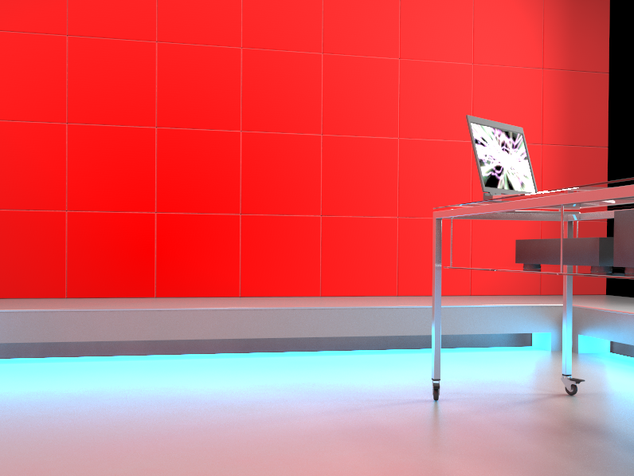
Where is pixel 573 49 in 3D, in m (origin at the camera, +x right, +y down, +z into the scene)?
(1.72, -1.25, 4.79)

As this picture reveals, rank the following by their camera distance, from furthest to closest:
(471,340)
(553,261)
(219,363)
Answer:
(471,340)
(219,363)
(553,261)

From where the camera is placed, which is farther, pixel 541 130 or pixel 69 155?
pixel 541 130

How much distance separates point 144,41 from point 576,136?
112 inches

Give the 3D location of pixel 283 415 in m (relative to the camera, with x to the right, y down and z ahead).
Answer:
(-0.11, 0.57, 2.26)

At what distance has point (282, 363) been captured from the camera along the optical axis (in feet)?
10.8

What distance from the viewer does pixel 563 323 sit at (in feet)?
8.74

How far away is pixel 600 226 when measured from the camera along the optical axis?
189 inches

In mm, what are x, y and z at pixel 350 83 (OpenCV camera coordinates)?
(210, -960, 4427)

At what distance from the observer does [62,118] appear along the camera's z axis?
13.2ft

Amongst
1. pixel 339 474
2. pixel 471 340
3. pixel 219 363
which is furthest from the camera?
pixel 471 340

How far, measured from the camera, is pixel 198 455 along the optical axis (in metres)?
1.80

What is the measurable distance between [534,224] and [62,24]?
3.17 metres

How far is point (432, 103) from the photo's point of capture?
14.9 feet

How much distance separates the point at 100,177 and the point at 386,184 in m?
1.73

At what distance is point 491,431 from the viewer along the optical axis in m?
2.08

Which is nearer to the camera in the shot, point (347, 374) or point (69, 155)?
point (347, 374)

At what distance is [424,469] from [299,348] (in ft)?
6.67

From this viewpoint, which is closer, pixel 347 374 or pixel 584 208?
pixel 584 208

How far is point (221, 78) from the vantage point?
424 cm

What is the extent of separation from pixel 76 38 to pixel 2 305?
160 cm

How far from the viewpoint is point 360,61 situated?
4.44 metres

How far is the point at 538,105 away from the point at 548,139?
0.77 feet
